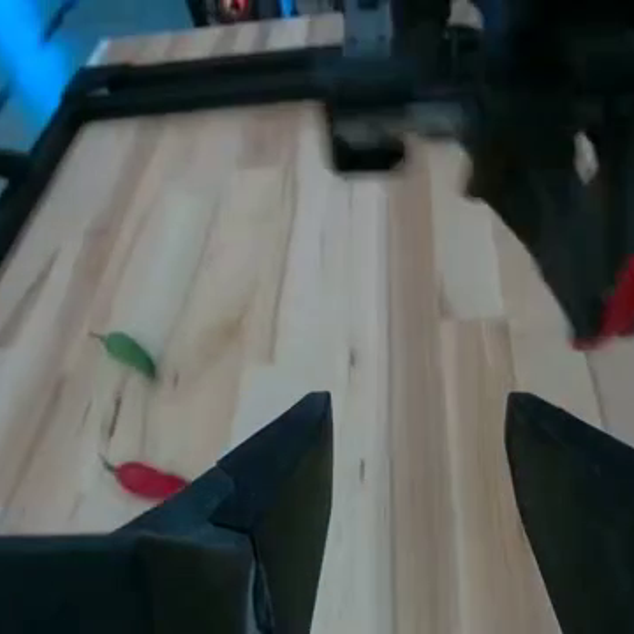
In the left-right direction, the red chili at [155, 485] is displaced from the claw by 13 cm left.
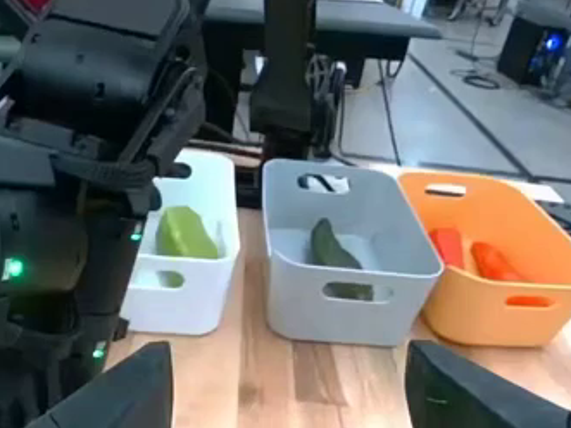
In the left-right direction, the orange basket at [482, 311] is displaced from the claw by 19 cm right.
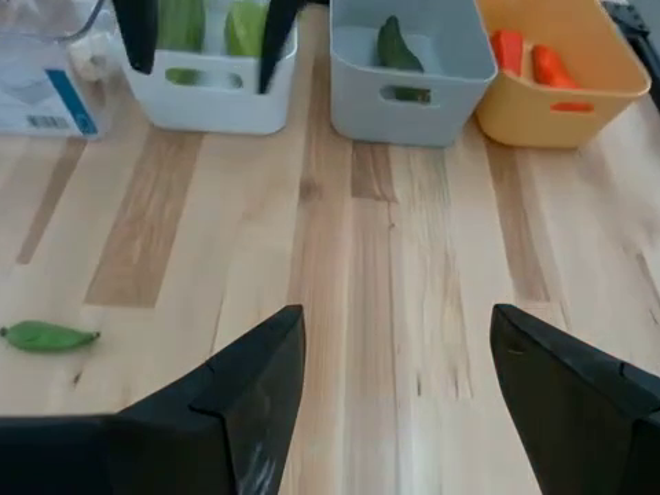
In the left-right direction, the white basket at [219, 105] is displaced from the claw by 12 cm left.
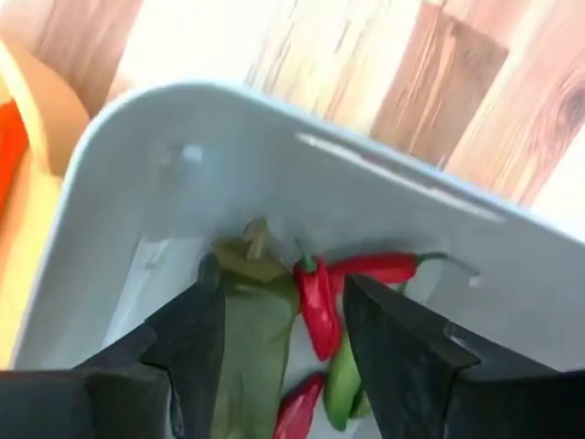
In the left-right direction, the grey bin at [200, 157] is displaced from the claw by 3 cm left.
